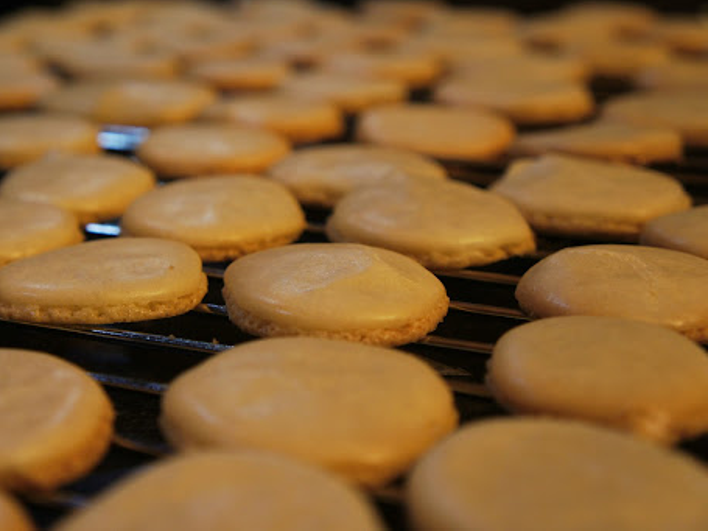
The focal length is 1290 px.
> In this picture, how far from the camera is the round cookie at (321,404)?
Around 8 in.
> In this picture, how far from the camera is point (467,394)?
Around 8 in.
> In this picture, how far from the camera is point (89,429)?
Around 8 in.
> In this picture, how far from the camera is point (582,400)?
Around 8 in.
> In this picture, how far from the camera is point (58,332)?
Around 9 in.
